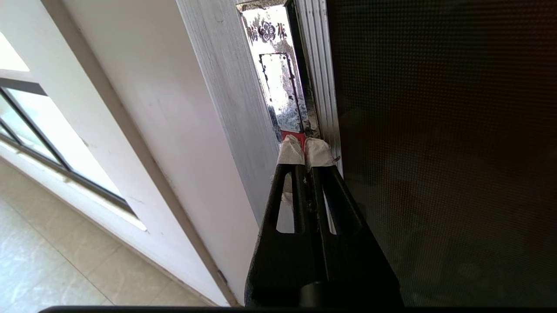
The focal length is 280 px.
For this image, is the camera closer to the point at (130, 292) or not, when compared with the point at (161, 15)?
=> no
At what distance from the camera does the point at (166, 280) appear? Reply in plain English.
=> In this image, the depth of the point at (166, 280) is roughly 1.75 m.
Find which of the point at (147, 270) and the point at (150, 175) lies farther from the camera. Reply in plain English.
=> Out of the point at (147, 270) and the point at (150, 175), the one further from the camera is the point at (147, 270).
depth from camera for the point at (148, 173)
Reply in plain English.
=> In this image, the depth of the point at (148, 173) is roughly 0.84 m.
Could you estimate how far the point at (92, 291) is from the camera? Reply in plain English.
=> The image puts the point at (92, 291) at a depth of 1.76 m.
